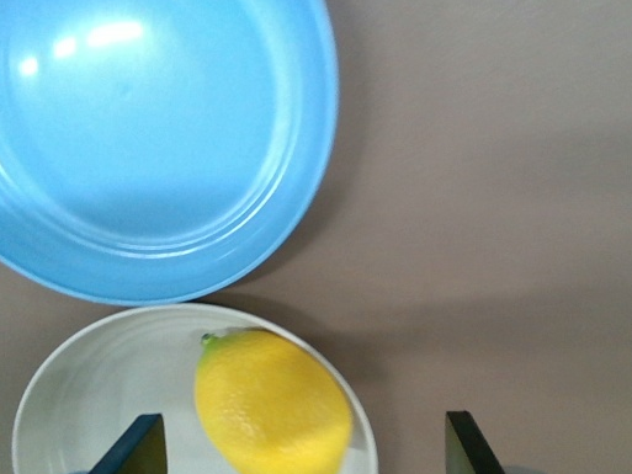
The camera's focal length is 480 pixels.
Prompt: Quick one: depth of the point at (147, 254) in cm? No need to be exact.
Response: 24

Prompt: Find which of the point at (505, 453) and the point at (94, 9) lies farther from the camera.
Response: point at (505, 453)

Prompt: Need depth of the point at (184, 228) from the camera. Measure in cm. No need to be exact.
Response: 24

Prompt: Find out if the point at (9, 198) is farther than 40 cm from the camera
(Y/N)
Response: N.

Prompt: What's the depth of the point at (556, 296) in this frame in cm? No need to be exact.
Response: 24

